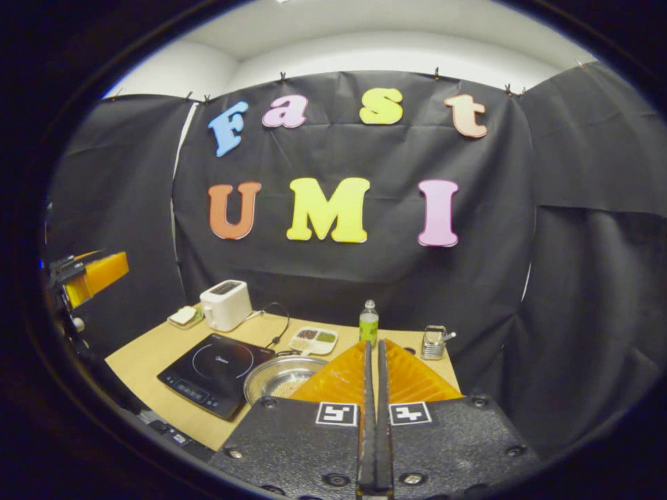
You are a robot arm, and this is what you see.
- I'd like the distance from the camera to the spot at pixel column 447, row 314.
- 83.8 centimetres
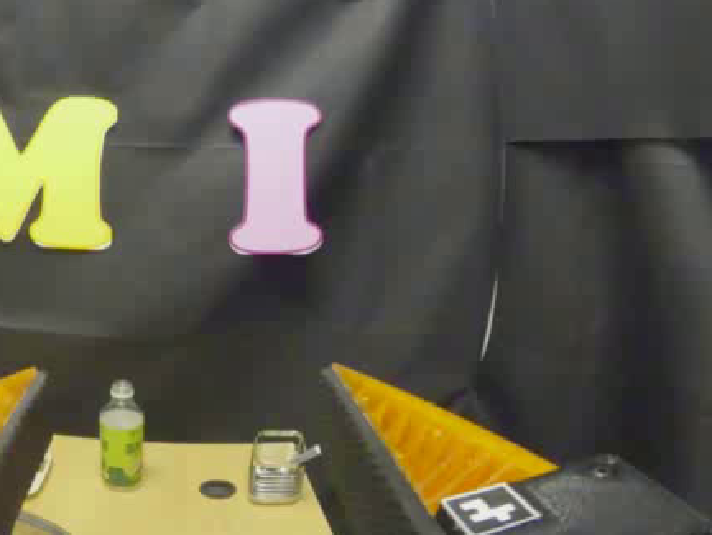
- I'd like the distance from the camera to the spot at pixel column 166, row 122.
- 83.0 centimetres
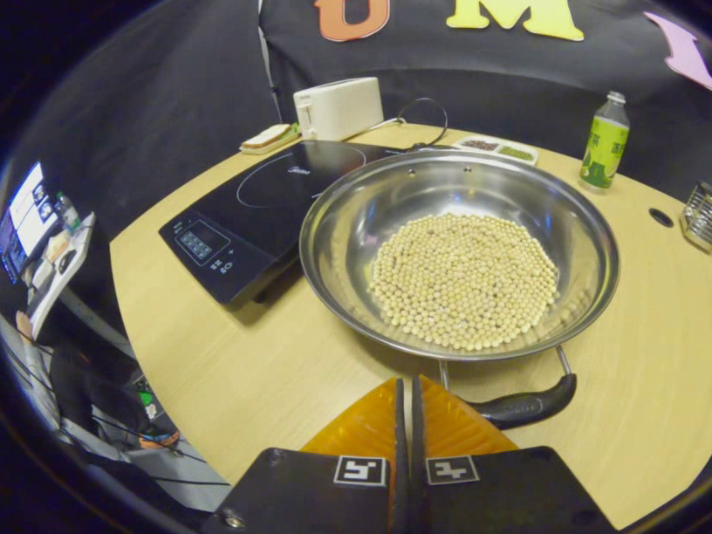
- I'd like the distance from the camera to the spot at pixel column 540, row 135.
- 52.2 centimetres
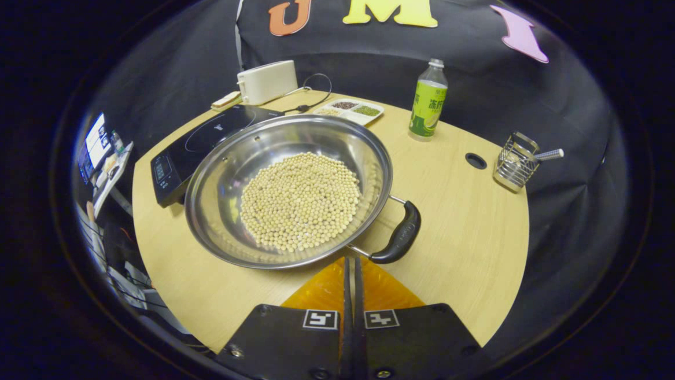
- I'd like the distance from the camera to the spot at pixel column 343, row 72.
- 60.2 centimetres
